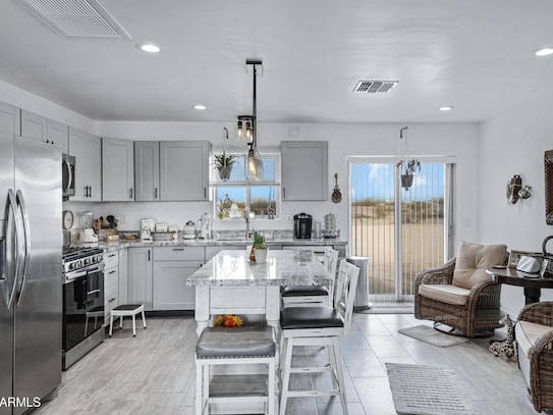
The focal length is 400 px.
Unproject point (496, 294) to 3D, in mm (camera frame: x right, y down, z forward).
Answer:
(2328, 916, 4190)

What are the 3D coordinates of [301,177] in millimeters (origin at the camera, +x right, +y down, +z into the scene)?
(355, -409, 5581)

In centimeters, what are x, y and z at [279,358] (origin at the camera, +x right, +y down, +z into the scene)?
(2, 106, 285)

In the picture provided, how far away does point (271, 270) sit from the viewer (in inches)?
111

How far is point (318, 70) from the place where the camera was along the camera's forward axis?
3.49 metres

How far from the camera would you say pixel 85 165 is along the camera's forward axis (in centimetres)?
490

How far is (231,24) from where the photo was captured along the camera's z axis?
2.60m

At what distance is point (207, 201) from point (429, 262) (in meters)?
3.34

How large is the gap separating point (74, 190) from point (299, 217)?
2.76 meters

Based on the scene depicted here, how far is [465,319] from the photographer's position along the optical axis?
4.11m

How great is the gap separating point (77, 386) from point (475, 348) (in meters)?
3.62

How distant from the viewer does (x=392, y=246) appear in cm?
587

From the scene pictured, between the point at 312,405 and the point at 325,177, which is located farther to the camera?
the point at 325,177

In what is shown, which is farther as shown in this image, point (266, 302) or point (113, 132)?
point (113, 132)

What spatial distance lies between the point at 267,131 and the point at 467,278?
3.24 metres

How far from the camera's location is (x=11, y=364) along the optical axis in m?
2.55

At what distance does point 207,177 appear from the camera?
5.51 m

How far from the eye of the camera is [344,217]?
228 inches

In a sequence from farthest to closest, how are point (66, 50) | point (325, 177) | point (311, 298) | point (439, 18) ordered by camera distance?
1. point (325, 177)
2. point (311, 298)
3. point (66, 50)
4. point (439, 18)

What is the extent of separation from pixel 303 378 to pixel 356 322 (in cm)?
171

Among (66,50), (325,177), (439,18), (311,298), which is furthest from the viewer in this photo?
(325,177)

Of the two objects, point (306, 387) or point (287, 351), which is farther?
point (306, 387)

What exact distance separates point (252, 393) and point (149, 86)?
2.94 metres
